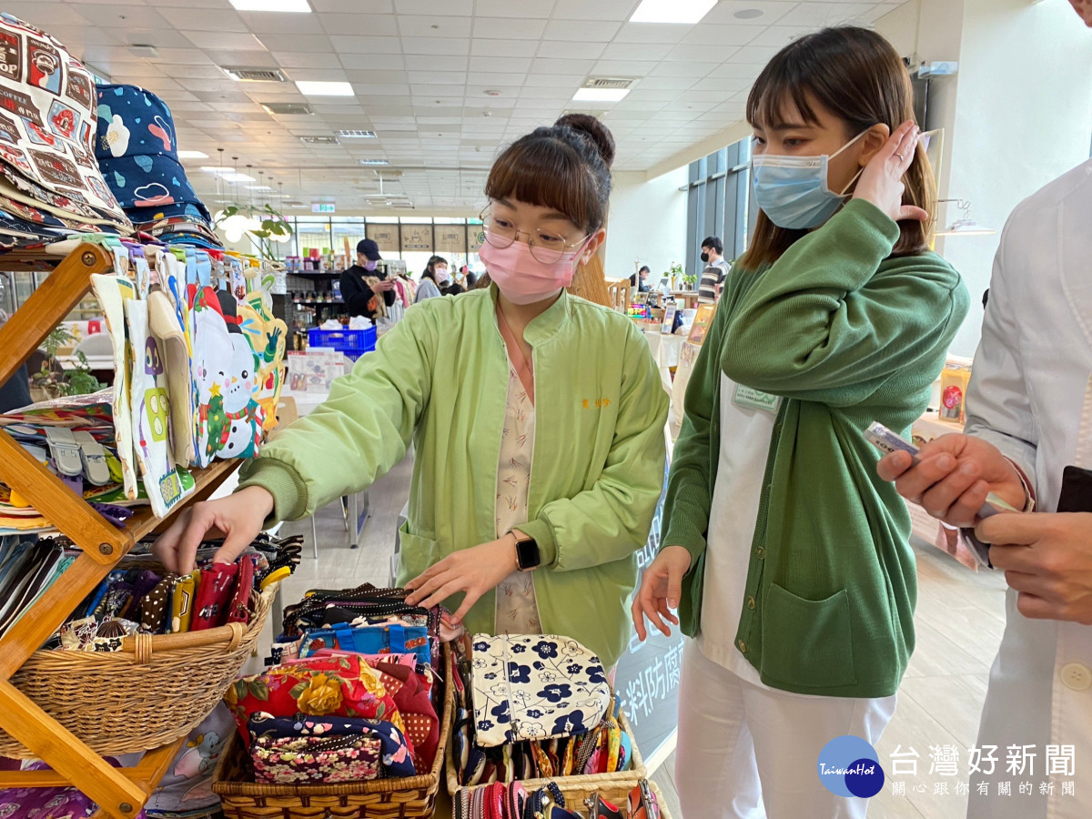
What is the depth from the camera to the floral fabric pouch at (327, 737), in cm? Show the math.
Opposite edges: (248, 746), (411, 755)
Physical size across the line of sight ≈ 20.2 cm
Size in pixels = √((411 - 248)² + (755 - 746)²) = 163 px
Focal length ≈ 720 px
Depth = focal length · physical size / size in pixels = 720 · 20.2 / 163 = 89.2 cm
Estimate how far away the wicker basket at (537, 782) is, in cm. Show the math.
Opposite edges: (446, 784), (639, 748)
Physical size across the line of sight ≈ 27.1 cm
Size in pixels = √((639 - 446)² + (784 - 748)²) = 196 px
Depth = focal length · physical size / size in pixels = 720 · 27.1 / 196 = 99.6 cm
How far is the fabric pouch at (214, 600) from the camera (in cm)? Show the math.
Opposite edges: (220, 561), (198, 630)
Physical size across the line of sight ≈ 9.2 cm
Size in pixels = √((220 - 198)² + (630 - 561)²) = 72 px
Depth = focal length · physical size / size in pixels = 720 · 9.2 / 72 = 92.0 cm
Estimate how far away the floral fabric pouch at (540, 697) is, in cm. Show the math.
Opposite edges: (471, 690), (610, 690)
Physical size across the line of sight ≈ 21.2 cm
Size in pixels = 610 - 471 = 139 px
Depth = focal length · physical size / size in pixels = 720 · 21.2 / 139 = 109.8 cm
